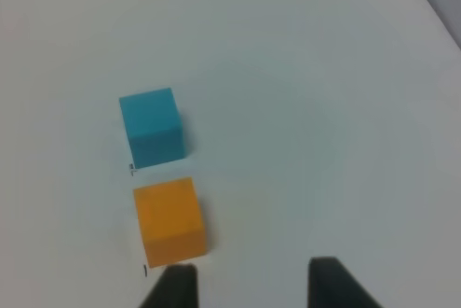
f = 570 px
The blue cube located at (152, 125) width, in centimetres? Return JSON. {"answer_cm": 4.1}
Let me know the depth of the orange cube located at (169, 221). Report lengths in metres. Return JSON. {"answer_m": 0.368}
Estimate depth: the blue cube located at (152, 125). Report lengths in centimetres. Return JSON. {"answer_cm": 41.7}
